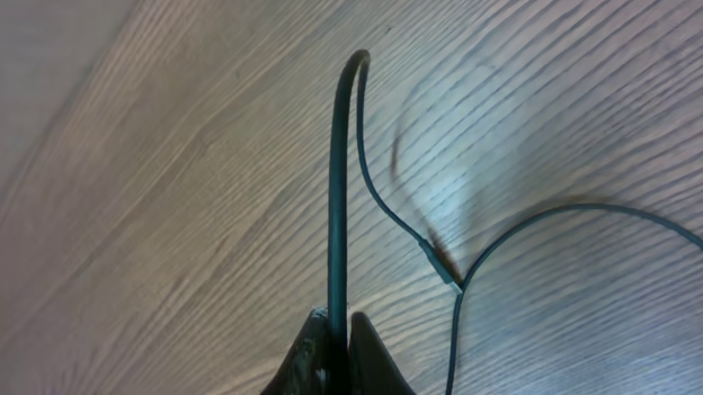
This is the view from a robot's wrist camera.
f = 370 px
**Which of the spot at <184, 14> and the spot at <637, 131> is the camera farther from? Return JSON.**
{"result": "spot at <184, 14>"}

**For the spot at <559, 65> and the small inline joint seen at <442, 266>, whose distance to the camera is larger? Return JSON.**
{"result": "small inline joint seen at <442, 266>"}

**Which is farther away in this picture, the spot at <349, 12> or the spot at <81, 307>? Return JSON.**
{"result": "spot at <81, 307>"}

